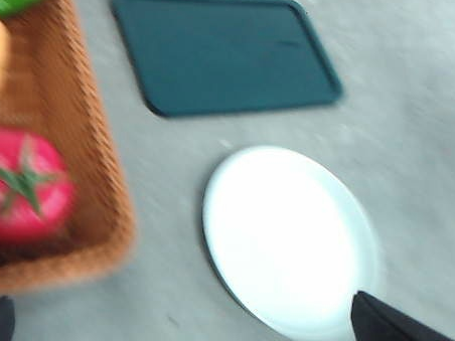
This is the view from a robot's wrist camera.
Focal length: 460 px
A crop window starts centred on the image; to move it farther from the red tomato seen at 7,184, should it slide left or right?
right
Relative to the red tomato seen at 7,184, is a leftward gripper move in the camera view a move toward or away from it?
toward
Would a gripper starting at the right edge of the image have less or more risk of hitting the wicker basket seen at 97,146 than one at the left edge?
less
